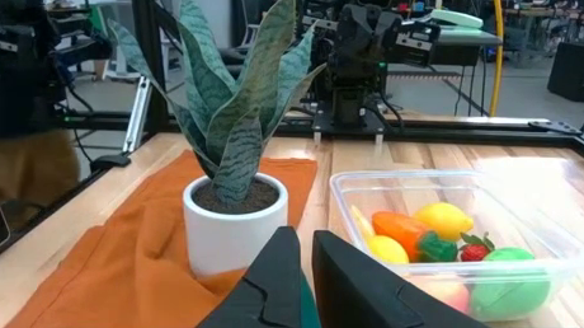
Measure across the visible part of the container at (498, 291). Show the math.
True span: about 20.1 cm
Opposite edges: (351, 173), (558, 290)
Span in pixels = sqrt((558 - 351)^2 + (290 - 173)^2) = 238 px
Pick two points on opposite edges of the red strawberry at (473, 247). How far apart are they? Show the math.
True span: about 3.1 cm
Opposite edges: (459, 248), (494, 246)
Span in pixels = sqrt((494 - 459)^2 + (248 - 246)^2) = 35 px
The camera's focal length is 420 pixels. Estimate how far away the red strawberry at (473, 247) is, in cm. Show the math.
Distance from the camera = focal length * true span / span in pixels = 420 * 3.1 / 35 = 37.2 cm
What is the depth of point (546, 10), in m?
4.161
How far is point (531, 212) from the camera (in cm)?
34.5
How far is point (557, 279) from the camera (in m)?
0.274
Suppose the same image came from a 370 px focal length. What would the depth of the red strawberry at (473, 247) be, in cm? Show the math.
Distance from the camera = focal length * true span / span in pixels = 370 * 3.1 / 35 = 32.8 cm
